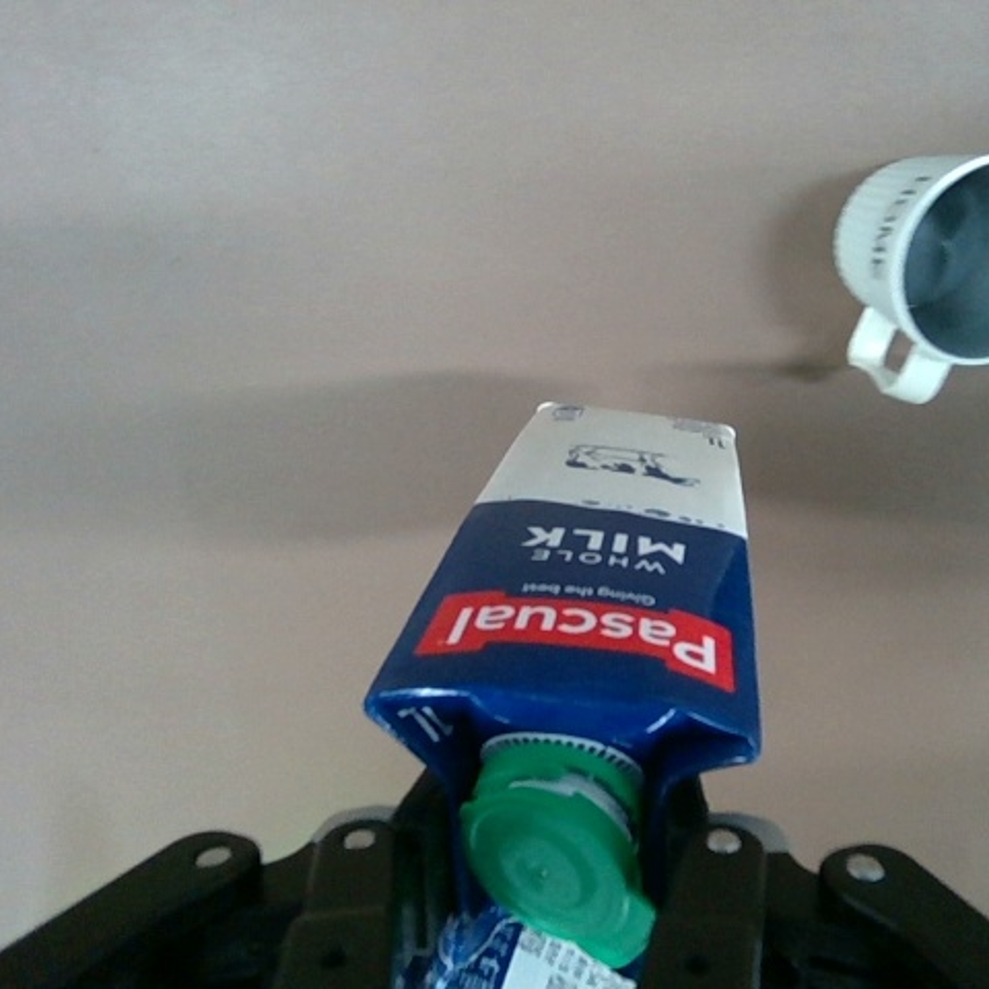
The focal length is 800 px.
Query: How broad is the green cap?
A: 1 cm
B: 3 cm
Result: B: 3 cm
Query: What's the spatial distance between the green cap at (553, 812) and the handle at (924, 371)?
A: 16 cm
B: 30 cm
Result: B: 30 cm
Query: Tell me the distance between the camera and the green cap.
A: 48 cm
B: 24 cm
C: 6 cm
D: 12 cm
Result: D: 12 cm
